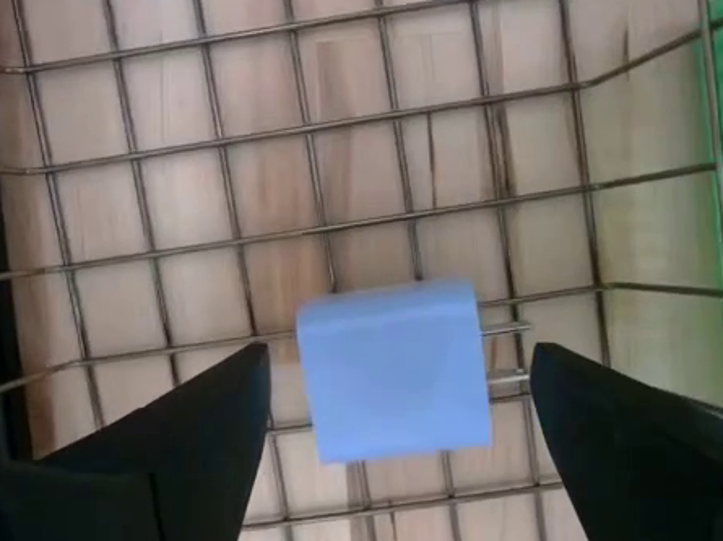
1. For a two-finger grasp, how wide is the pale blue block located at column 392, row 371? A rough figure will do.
0.04 meters
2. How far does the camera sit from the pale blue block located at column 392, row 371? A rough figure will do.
0.13 meters
